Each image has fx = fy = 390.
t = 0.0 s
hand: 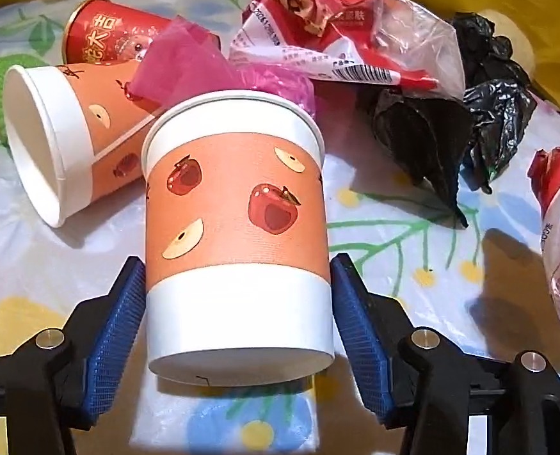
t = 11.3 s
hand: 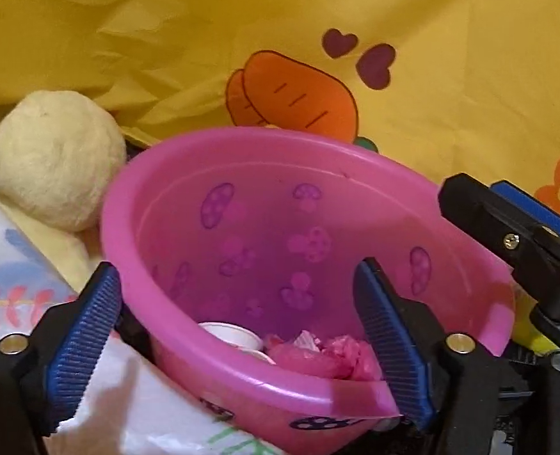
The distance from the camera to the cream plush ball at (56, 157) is 0.284 meters.
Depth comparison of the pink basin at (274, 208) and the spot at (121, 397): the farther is the pink basin at (274, 208).
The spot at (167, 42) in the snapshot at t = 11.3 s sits 0.435 meters from the camera.
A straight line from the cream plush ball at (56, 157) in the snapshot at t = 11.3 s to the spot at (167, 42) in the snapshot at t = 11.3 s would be 0.237 meters long.
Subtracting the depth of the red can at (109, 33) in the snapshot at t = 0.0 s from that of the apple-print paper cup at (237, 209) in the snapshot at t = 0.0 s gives -0.077 meters.
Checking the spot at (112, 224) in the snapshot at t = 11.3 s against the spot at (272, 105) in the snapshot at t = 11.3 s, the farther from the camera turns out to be the spot at (272, 105) in the snapshot at t = 11.3 s.
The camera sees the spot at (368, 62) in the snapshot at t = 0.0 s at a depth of 0.198 meters.
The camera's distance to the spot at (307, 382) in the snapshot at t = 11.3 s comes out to 0.128 meters.
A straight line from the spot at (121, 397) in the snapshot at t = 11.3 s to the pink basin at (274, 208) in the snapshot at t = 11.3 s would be 0.207 meters long.
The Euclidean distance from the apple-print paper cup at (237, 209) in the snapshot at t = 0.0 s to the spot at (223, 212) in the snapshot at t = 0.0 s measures 0.004 meters.
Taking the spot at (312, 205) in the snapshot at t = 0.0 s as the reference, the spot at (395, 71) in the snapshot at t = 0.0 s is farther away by 0.052 meters.
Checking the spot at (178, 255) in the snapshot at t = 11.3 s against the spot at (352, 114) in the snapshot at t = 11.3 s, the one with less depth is the spot at (178, 255) in the snapshot at t = 11.3 s.
